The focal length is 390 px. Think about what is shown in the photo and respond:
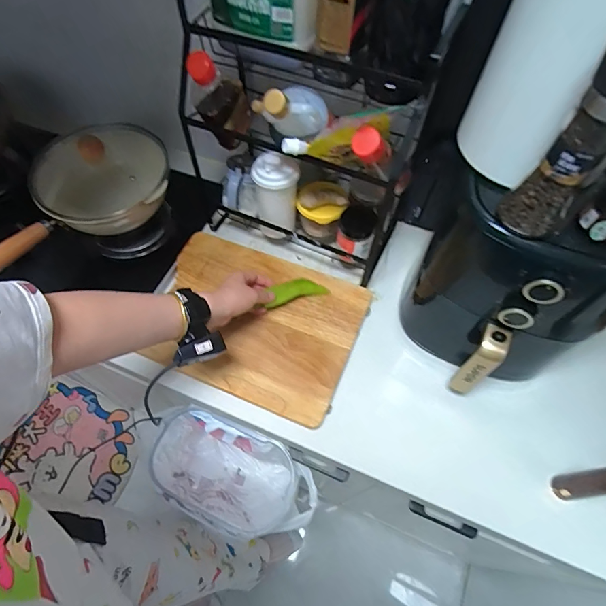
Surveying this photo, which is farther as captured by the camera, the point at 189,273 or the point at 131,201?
the point at 189,273

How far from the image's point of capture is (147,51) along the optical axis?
1.045 metres

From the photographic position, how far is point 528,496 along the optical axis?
1.921ft

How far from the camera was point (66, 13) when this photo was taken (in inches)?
34.44

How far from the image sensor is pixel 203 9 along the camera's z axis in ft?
1.845

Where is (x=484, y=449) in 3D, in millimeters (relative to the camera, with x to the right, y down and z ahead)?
(291, 239, 634)

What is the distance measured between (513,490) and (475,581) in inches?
29.33

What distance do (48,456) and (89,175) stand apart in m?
1.089

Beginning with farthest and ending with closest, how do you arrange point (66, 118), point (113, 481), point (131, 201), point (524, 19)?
point (113, 481) > point (66, 118) > point (131, 201) > point (524, 19)

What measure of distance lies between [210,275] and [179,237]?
12.6 cm

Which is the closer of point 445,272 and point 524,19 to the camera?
point 524,19

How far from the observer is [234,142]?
714mm

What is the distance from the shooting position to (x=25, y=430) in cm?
132.8

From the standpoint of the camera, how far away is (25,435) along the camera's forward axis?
1327 millimetres

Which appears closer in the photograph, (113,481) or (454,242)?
(454,242)

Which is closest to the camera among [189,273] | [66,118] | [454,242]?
[454,242]

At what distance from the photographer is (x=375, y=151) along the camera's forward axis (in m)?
0.497

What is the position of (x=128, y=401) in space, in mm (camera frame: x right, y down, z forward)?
(-653, 370, 1384)

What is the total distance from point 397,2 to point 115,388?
137.6 centimetres

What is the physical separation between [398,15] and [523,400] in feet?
1.909

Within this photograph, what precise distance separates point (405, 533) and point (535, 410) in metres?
0.803

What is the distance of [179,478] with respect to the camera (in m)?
0.727

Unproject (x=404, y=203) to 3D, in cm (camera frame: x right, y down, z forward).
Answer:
(19.6, -19.3, 79.5)
